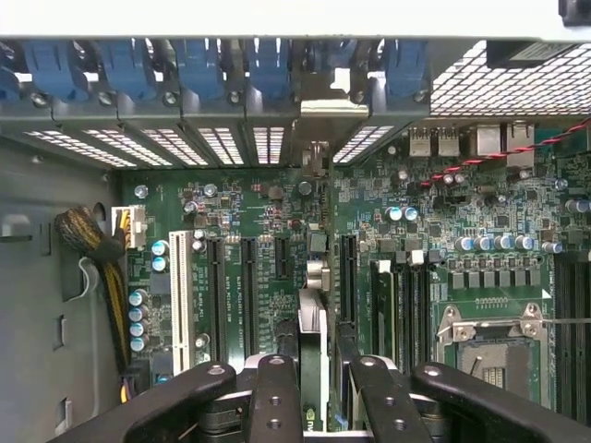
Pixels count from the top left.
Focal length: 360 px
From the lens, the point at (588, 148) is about 21.5 centimeters away.
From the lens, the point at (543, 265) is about 23.8 centimeters away.
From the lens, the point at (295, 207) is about 22.7 centimeters away.
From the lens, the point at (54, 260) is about 16.0 centimeters away.
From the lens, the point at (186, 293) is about 21.1 centimeters away.
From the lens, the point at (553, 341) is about 23.8 centimeters away.
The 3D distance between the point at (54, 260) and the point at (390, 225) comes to 18.2 centimeters.
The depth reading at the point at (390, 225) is 23.1 centimeters.
